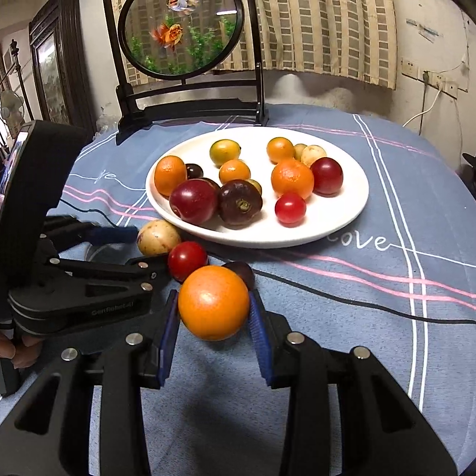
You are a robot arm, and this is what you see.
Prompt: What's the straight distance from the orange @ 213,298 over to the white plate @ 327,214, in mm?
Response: approx 165 mm

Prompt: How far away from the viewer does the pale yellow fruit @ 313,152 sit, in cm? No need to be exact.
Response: Approximately 25 cm.

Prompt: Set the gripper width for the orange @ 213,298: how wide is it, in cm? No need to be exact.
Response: It's about 3 cm across.

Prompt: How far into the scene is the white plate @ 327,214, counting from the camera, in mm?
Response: 207 mm or so.

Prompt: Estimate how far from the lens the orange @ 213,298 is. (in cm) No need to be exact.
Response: It's 10 cm away.

